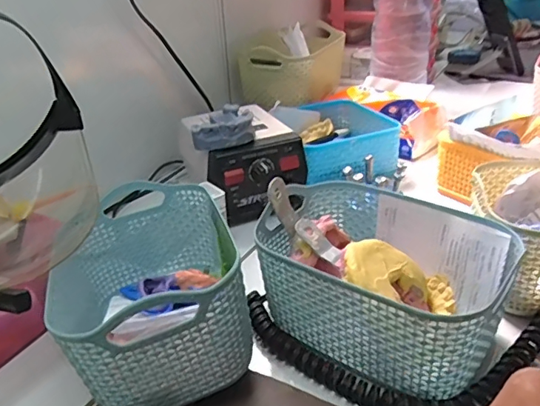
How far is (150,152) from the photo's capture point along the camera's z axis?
2.263 ft

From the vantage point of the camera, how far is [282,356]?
36.3cm

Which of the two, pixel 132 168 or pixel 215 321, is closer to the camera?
pixel 215 321

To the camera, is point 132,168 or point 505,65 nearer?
point 132,168

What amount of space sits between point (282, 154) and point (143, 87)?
0.803ft

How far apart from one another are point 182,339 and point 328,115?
457 mm

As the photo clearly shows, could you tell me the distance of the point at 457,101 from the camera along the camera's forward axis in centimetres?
89.2

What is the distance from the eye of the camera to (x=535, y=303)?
14.72 inches

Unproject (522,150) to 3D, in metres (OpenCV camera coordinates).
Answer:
(0.231, -0.048, 0.469)

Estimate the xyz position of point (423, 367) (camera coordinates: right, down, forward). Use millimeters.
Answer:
(91, 97, 304)

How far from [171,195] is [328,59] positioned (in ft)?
1.325

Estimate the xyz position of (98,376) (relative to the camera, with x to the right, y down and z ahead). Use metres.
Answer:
(-0.098, 0.099, 0.293)

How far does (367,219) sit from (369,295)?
0.131 meters

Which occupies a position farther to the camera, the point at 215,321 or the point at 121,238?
the point at 121,238

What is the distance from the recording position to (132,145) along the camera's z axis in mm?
688

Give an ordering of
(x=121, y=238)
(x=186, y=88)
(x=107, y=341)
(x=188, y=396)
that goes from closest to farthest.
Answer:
1. (x=107, y=341)
2. (x=188, y=396)
3. (x=121, y=238)
4. (x=186, y=88)

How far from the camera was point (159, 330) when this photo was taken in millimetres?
282

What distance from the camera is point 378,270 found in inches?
13.56

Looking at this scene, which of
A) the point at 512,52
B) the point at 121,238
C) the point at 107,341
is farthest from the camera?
the point at 512,52

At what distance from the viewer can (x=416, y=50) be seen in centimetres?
74.2

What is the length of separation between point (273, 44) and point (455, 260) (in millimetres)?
426

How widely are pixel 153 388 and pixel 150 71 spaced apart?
0.445 meters

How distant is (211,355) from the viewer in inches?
11.97
